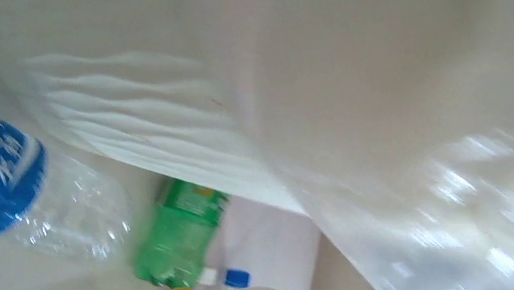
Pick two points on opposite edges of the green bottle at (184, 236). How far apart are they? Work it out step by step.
Real size ≈ 5.4 cm
Opposite edges: (152, 225), (207, 245)
Apparent size = √((207 - 152)² + (245 - 225)²) = 59 px
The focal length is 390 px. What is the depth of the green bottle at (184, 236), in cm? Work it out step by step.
Distance = focal length · real size / apparent size = 390 · 5.4 / 59 = 35.7 cm
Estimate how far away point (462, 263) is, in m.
0.120
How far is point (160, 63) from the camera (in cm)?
15.0
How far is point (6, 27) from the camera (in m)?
0.211
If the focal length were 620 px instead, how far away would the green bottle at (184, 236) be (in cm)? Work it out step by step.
Distance = focal length · real size / apparent size = 620 · 5.4 / 59 = 56.7 cm
